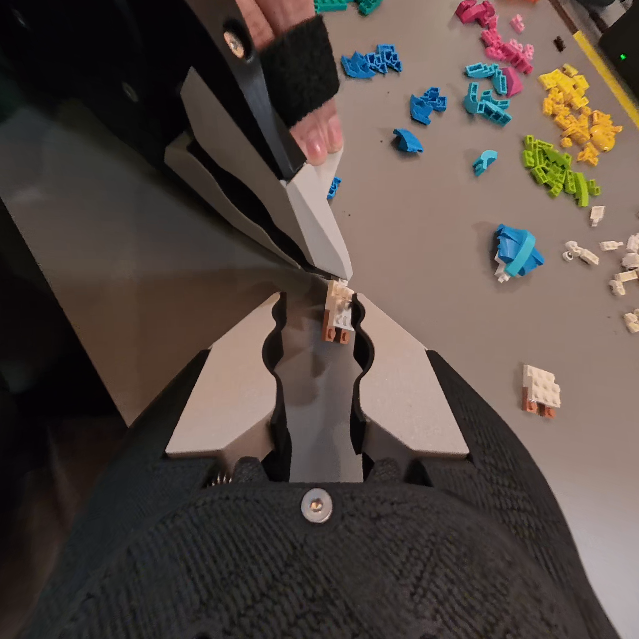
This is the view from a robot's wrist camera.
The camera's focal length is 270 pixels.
Input: Tell me how far into the scene the spot at pixel <542, 10> sits, measured from the camera. Answer in a sentence.
Output: The camera's distance to the spot at pixel <542, 10> comes out to 320 millimeters.
Input: Is the separation between the white-and-brown brick build located at <338, 316> and the camera under 300 millimeters?
Output: yes
Input: How far back from the lens is the spot at pixel <17, 174>? Answer in a sentence.
Output: The camera is separated from the spot at pixel <17, 174> by 133 millimeters.
